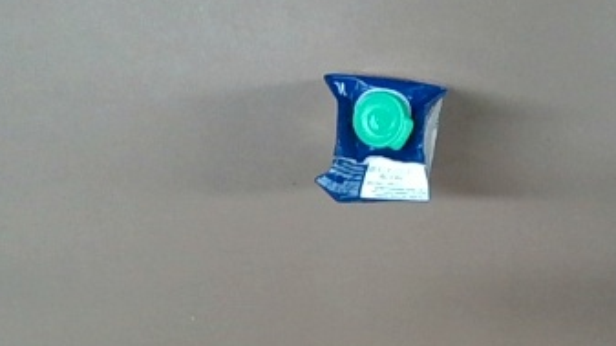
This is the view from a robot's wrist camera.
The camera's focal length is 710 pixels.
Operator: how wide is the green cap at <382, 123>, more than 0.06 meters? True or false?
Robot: false
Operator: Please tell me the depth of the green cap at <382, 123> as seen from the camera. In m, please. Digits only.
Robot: 0.390
